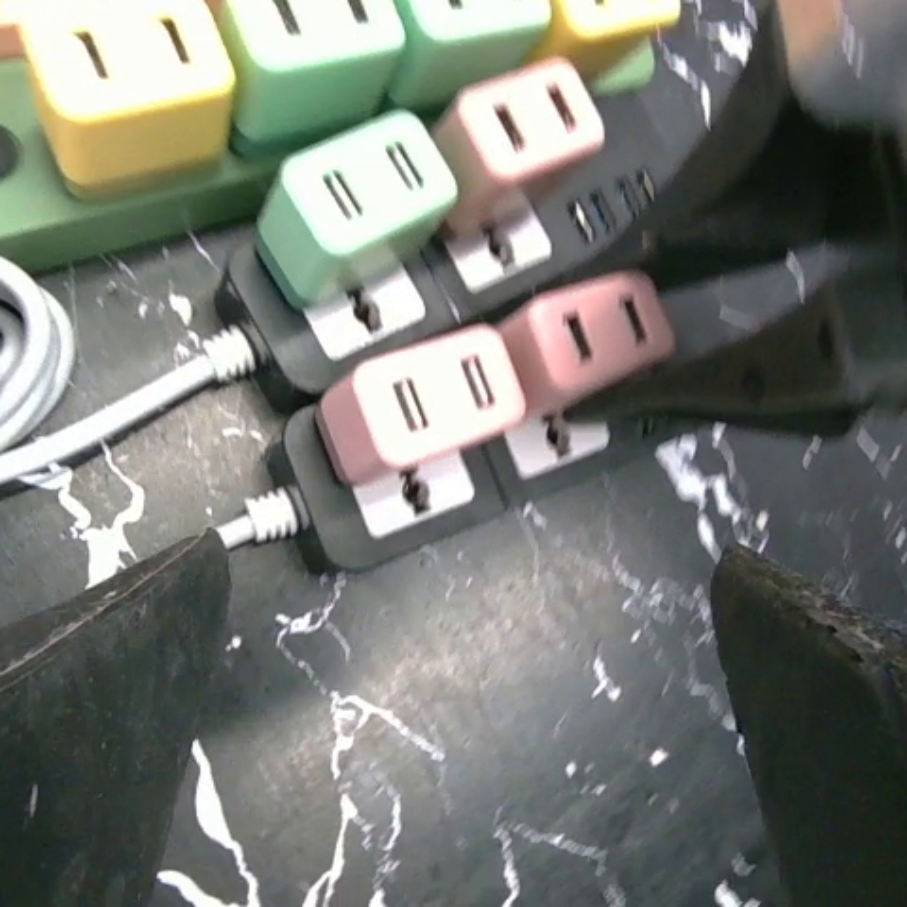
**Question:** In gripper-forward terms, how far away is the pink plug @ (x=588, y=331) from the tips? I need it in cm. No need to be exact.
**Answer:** 8 cm or so.

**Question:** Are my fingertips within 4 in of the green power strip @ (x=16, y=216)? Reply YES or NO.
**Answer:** NO.

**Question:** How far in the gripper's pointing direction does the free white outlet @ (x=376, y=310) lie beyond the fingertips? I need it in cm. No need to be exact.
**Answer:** 10 cm.

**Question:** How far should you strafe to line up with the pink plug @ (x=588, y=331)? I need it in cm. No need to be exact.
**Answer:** That's 3 cm right.

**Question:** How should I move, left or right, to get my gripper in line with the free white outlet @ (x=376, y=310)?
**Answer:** Easy: left.

